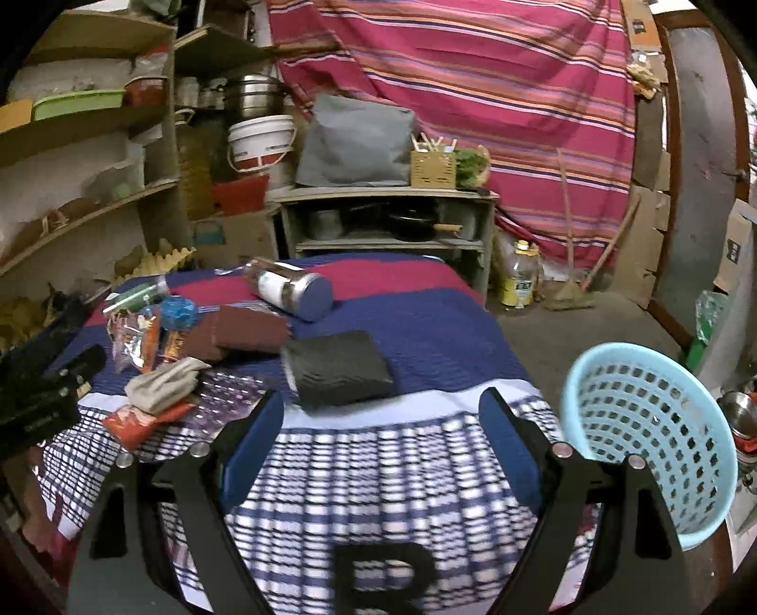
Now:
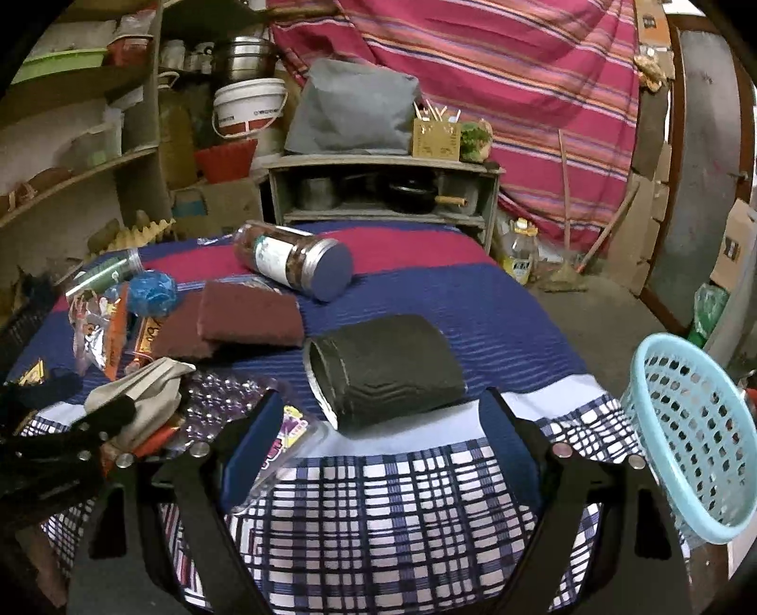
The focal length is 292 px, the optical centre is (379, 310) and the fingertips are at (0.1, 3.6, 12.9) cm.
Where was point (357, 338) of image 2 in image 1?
[313, 345]
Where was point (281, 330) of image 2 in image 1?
[275, 342]
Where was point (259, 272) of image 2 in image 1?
[263, 298]
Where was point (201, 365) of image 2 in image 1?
[214, 366]
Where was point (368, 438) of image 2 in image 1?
[323, 416]
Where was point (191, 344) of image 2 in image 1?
[207, 350]
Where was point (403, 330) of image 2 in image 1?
[347, 340]
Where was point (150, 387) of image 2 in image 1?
[174, 375]
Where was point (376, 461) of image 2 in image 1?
[325, 432]
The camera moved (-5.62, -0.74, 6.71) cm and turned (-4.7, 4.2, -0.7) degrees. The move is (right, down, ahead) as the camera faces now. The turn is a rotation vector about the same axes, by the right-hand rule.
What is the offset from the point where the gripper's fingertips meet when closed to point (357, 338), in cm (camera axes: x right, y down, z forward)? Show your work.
Match in image 1: (313, 345)
Lens distortion: small
Without the rotation = (313, 345) rotated by (4.7, -4.2, 0.7) degrees = (290, 320)
Parallax in x = 290 - 357 = -67 px
Pixels from centre = 290 - 379 = -89 px
Depth = (focal length * move right - pixels from centre * move ahead) / parallax = (292 * (-5.62) - (-89) * 6.71) / (-67) = (-1641.04 - (-597.19)) / (-67) = -1043.85 / (-67) = 15.6 cm
Right of the camera = (x - centre x) * depth / focal length = (357 - 379) * 15.6 / 292 = -1.2 cm
Down from the camera = (y - centre y) * depth / focal length = (338 - 310) * 15.6 / 292 = 1.5 cm
Offset = (right, down, depth) - fingertips = (-1.2, 1.5, 15.6) - (0.1, 3.6, 12.9) = (-1.3, -2.1, 2.7) cm
Between the fingers? no
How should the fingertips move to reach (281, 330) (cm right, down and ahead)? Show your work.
Match in image 1: (275, 342)
Lens distortion: too large to triangulate
Estimated depth ≈ 21.3 cm
Right of the camera ≈ -7.5 cm
Down from the camera ≈ 1.5 cm
Offset = (right, down, depth) - fingertips = (-7.5, 1.5, 21.3) - (0.1, 3.6, 12.9) = (-7.6, -2.1, 8.4) cm
Between the fingers? no
